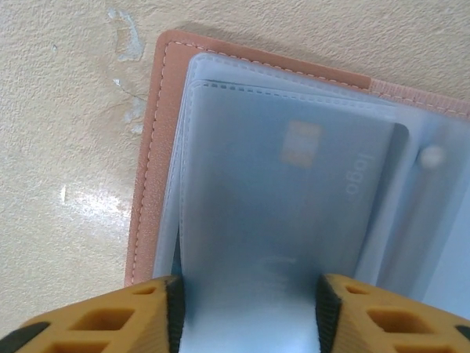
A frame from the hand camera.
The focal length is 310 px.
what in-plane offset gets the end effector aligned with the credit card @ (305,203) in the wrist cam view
right: 1.5cm, up: 2.8cm
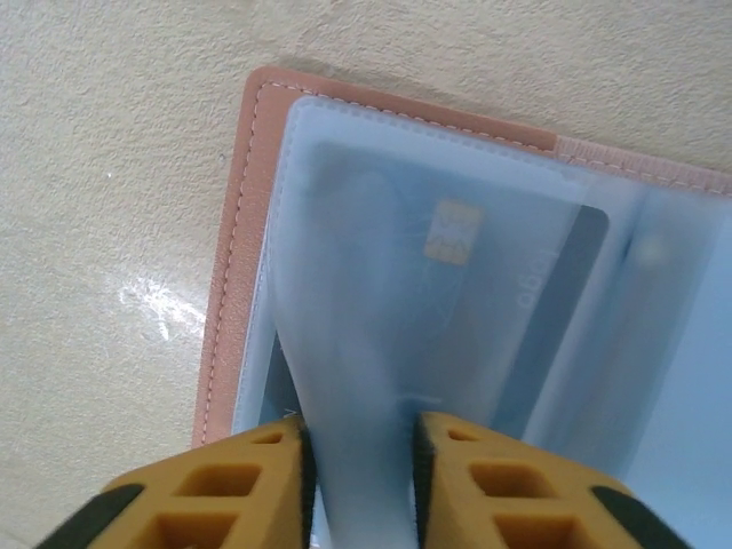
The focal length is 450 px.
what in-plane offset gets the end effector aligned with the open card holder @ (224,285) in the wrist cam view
left: 3.2cm, up: 2.5cm
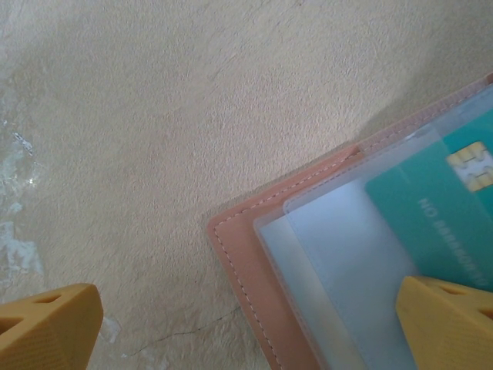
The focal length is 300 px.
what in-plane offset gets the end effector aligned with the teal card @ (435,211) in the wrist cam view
right: 5.5cm, up: 2.7cm
